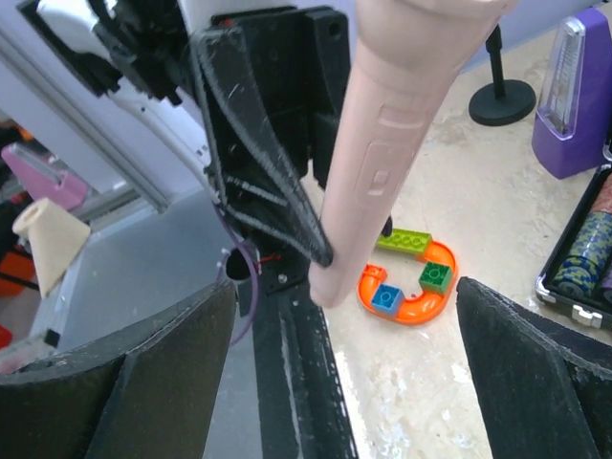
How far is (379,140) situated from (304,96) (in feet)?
0.363

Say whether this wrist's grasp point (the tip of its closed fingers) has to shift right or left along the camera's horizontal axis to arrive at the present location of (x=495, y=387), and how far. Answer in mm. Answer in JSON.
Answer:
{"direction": "right", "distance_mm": 36}

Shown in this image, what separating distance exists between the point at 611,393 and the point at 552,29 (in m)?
0.975

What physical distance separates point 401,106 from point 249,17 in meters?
0.111

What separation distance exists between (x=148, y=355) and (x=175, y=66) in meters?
0.251

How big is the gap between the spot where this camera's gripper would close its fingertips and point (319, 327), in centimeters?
44.3

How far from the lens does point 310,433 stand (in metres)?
0.488

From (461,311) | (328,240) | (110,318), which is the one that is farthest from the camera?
(110,318)

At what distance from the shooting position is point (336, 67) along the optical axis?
0.223 metres

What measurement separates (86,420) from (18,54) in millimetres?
824

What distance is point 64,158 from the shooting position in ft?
3.716

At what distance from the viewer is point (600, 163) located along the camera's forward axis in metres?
0.530

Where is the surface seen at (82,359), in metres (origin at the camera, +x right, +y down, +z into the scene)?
(-0.041, 0.024, 0.080)

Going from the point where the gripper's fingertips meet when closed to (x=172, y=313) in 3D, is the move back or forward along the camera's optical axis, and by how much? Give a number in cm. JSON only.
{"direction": "back", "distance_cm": 4.0}

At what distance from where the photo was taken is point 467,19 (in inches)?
4.14

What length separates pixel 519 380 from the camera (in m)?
0.089

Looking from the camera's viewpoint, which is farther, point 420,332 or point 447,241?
point 447,241

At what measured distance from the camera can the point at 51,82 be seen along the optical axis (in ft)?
2.446

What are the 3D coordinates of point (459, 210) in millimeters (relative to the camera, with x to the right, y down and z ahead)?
(227, -28, 595)

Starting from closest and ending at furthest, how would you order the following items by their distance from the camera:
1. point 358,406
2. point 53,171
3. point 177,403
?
point 177,403, point 358,406, point 53,171

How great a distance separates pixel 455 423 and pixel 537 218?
0.289 meters

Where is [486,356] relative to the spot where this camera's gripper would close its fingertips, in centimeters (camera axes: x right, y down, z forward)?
(3.7, 0.7, -3.7)

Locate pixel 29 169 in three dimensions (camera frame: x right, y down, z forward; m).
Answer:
(-0.726, -0.157, 1.166)

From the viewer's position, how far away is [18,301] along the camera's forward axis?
263.9 cm

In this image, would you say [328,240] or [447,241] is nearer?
[328,240]

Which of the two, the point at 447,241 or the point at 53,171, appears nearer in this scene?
the point at 447,241

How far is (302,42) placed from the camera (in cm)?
22.4
